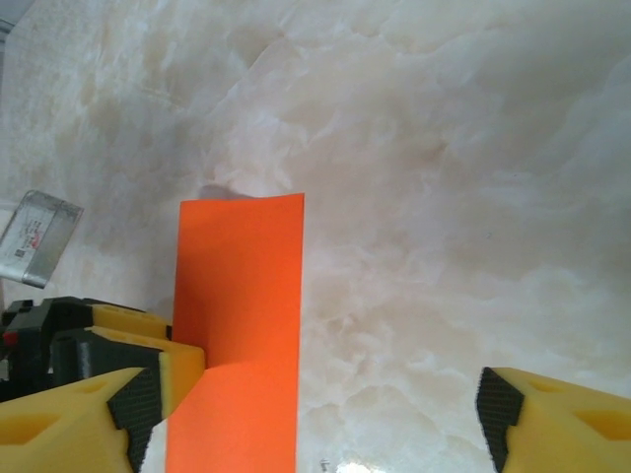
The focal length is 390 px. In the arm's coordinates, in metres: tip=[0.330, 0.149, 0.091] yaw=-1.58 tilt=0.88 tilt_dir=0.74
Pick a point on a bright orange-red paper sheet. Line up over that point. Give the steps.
Bright orange-red paper sheet: at (240, 246)
Going straight down, the gripper lands at: (443, 351)
Offset right in the image ≈ -0.118 m
Offset up in the image ≈ 0.052 m
Image right, in the arm's axes = (cos(yaw), sin(yaw)) = (cos(-1.58), sin(-1.58)) = (-0.009, -1.000)
Image up, in the arm's axes = (-sin(yaw), cos(yaw)) = (1.000, -0.009)
Move = offset right × image right + offset up × image up = -0.118 × (-0.009, -1.000) + 0.052 × (1.000, -0.009) = (0.053, 0.118) m
New position = tip + move = (0.330, 0.149) + (0.053, 0.118) = (0.383, 0.267) m
Length of the move = √(0.053² + 0.118²) = 0.129 m
Lined up to begin with (within 0.02 m)? 0.129 ≥ 0.02, so no
